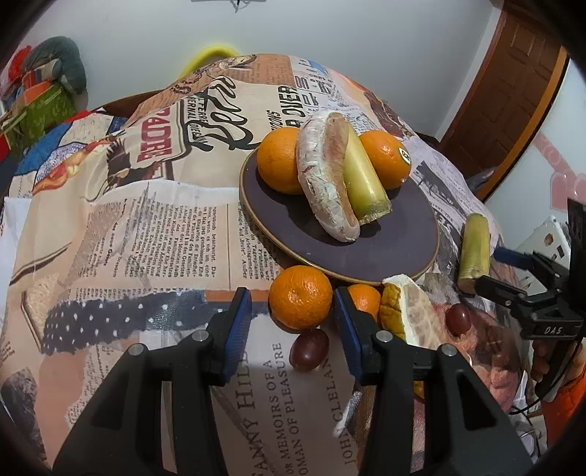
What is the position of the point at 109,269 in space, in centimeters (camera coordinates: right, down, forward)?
(-12.0, 2.2, 11.0)

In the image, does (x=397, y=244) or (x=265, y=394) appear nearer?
(x=265, y=394)

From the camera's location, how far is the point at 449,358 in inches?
2.16

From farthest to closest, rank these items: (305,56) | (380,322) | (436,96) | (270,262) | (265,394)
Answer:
(436,96)
(305,56)
(270,262)
(380,322)
(265,394)

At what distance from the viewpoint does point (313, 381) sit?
107mm

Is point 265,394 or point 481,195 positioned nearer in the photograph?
point 265,394

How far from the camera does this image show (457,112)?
1.499 metres

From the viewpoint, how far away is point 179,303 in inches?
4.43

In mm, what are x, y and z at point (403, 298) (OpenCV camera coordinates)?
(60, 34, 111)

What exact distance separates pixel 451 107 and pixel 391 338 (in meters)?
2.495

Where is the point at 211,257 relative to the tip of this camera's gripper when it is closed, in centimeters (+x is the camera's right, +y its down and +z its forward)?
(-5.3, -2.1, 0.8)

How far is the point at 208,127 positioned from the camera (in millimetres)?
260

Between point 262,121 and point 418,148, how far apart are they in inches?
11.15

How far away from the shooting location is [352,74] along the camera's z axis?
1.249 m

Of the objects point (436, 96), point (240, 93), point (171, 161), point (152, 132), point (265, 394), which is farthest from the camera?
point (436, 96)

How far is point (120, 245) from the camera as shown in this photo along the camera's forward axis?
0.123 m

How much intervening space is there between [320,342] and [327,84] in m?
0.559

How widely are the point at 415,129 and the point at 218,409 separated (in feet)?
7.843

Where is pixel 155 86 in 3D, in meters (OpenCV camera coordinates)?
(-0.834, -0.903, 0.946)

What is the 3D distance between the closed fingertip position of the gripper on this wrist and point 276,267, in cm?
2.7

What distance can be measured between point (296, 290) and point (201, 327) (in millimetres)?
57

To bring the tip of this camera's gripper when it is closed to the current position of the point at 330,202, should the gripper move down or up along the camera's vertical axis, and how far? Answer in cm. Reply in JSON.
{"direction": "up", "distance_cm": 5.7}

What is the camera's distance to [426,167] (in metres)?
0.300

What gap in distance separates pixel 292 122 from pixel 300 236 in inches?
9.17

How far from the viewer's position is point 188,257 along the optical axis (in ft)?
0.438

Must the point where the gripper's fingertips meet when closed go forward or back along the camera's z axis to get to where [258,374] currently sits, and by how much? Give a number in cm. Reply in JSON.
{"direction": "back", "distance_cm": 2.7}

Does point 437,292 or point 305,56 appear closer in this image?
point 437,292
